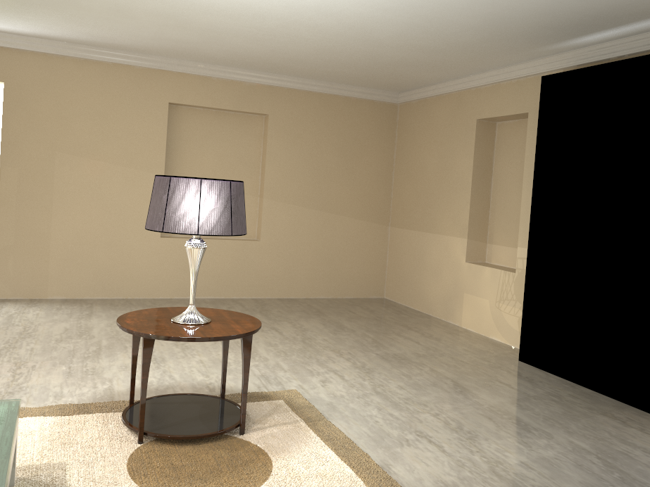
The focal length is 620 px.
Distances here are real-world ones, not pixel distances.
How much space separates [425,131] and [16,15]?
3.92 m

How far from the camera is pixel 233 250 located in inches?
255

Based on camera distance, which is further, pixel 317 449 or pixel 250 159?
pixel 250 159

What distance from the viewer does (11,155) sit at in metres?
5.60

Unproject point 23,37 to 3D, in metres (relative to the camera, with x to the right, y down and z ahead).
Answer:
(-2.69, -1.84, 5.50)

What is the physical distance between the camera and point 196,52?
5.66m

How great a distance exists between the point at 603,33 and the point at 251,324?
3068 millimetres

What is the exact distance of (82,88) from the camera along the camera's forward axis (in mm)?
5766

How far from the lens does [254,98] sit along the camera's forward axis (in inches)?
252

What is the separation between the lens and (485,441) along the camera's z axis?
3.10 meters

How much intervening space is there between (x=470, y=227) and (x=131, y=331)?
3824 millimetres

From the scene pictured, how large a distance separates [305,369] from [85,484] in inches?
75.7

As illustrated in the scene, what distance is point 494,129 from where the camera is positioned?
5.82m

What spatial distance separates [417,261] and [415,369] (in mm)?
2412

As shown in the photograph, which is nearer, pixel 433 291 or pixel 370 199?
pixel 433 291

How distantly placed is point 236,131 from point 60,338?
9.54 feet

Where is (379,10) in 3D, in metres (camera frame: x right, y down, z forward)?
(0.36, -1.51, 3.98)

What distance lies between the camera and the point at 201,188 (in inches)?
108

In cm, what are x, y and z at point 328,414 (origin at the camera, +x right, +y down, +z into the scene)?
(2, 90, 333)

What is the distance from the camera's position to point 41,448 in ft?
8.66

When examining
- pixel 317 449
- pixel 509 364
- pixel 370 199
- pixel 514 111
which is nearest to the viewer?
pixel 317 449

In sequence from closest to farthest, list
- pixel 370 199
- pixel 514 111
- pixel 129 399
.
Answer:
pixel 129 399 → pixel 514 111 → pixel 370 199
